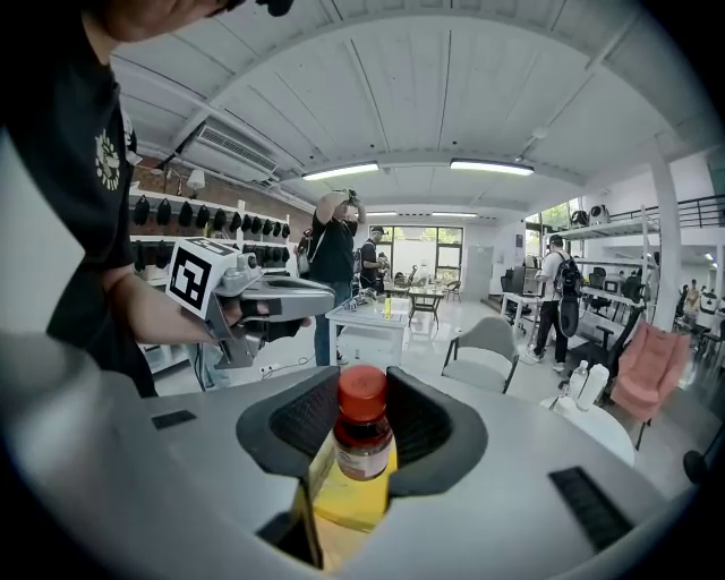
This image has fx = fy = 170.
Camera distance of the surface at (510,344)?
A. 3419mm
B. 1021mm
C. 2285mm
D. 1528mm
B
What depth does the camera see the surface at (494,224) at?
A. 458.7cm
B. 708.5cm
A
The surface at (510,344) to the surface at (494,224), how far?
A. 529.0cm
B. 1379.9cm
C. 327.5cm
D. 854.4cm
A
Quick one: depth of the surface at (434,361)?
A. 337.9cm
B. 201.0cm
B
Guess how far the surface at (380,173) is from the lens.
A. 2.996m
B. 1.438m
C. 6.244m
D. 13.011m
A
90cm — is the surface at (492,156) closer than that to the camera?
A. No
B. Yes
A
